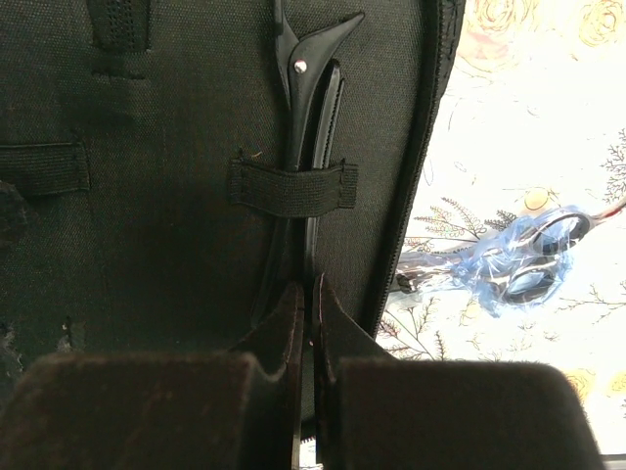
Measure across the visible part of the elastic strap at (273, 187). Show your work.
Real size ≈ 4.4 cm
Endpoints: (228, 186), (356, 191)
Apparent size = sqrt((356 - 228)^2 + (191 - 186)^2) = 128 px
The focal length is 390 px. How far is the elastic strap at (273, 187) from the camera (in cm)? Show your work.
Distance from the camera = focal length * real size / apparent size = 390 * 4.4 / 128 = 13.4 cm
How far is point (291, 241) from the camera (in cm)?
13.8
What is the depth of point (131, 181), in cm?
12.1
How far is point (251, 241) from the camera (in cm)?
13.7
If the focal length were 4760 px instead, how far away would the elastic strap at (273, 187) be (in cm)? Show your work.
Distance from the camera = focal length * real size / apparent size = 4760 * 4.4 / 128 = 163.6 cm
